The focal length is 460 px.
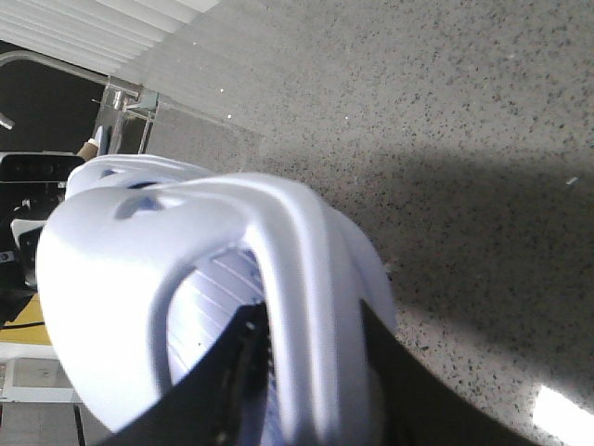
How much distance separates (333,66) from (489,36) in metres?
0.185

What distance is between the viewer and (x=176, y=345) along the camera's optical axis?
18.7 centimetres

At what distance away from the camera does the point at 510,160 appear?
0.270 meters

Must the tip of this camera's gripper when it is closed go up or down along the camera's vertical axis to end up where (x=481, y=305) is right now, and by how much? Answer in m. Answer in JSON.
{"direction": "down", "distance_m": 0.021}

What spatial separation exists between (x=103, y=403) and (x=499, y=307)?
20.7 centimetres

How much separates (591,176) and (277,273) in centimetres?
20.5

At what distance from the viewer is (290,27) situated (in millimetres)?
575

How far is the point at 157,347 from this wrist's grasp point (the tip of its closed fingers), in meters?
0.038

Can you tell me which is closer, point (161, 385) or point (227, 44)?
point (161, 385)

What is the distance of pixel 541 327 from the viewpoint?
0.233 metres

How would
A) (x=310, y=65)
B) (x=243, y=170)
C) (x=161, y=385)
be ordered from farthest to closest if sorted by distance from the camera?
(x=243, y=170), (x=310, y=65), (x=161, y=385)

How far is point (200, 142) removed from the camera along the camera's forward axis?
2.505ft

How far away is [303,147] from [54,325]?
1.157 feet

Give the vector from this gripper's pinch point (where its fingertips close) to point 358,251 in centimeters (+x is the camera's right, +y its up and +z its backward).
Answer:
(1.4, 2.2, -0.3)

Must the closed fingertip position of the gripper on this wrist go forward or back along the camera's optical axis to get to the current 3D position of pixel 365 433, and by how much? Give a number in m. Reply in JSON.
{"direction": "back", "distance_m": 0.032}

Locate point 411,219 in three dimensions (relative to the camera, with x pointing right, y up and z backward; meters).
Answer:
(0.083, -0.005, -0.325)

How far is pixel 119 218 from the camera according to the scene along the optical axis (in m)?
0.145

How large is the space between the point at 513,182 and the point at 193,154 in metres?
0.602

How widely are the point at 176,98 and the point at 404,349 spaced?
96.3cm

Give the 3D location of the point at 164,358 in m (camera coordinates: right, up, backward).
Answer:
(-0.034, -0.038, -0.120)

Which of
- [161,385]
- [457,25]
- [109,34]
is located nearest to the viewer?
[161,385]

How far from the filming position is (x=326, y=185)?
42.5 cm

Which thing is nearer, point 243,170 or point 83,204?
point 83,204

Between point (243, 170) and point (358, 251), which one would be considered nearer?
point (358, 251)

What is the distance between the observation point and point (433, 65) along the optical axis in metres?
0.344

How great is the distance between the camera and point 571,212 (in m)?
0.235

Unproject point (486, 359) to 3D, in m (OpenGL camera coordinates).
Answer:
(0.106, -0.081, -0.254)
